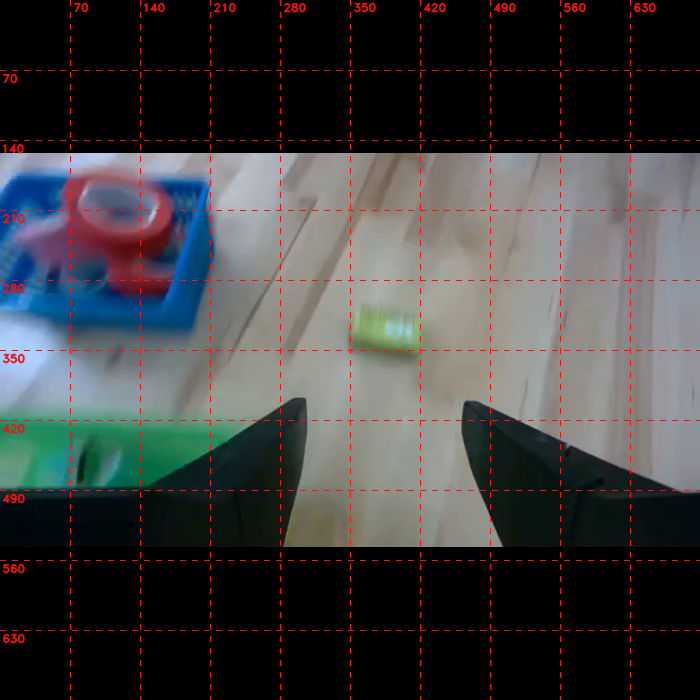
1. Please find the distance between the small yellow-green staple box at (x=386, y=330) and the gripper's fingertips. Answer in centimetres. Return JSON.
{"result_cm": 14.5}
